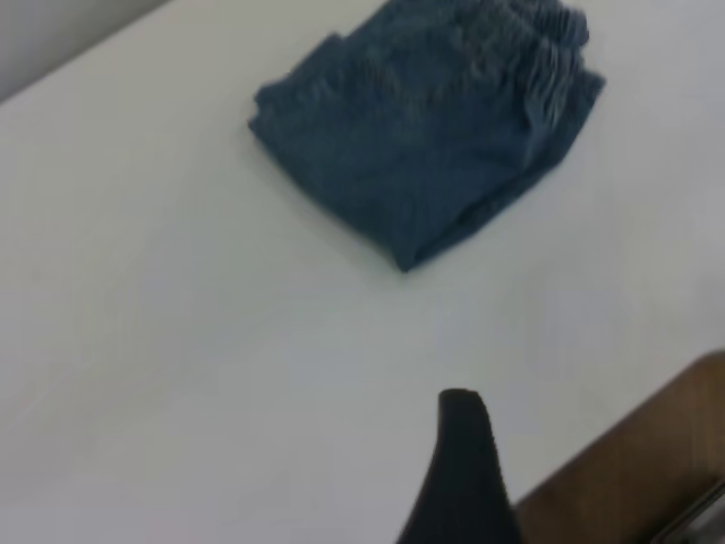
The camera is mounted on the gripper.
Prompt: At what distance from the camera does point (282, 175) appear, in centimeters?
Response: Roughly 64.0 centimeters from the viewpoint.

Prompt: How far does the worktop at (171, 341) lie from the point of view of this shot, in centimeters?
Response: Estimated at 58.0 centimeters.

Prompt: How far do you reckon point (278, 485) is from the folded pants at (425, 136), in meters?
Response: About 0.311 meters.

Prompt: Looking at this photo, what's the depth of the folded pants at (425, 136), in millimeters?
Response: Its depth is about 596 millimeters.

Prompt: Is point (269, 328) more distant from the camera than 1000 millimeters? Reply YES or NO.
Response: NO.

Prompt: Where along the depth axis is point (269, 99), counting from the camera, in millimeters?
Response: Around 628 millimeters.

